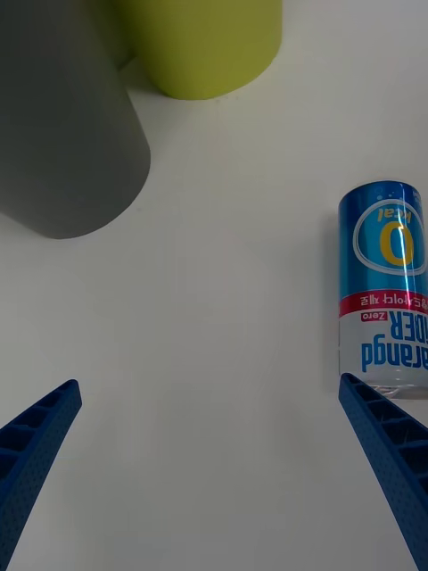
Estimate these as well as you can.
am i right that point 26,344 is further from camera than point 71,437
Return JSON.
Answer: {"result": true}
What distance separates point 329,360 from the camera? (Unit: mm) Return JSON.
Answer: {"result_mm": 233}
Which sits in front relative to the camera, point 372,204 or point 387,469? Return JSON.
Answer: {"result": "point 387,469"}
Which has the larger depth value, point 222,469 or point 312,228? Return JSON.
Answer: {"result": "point 312,228"}
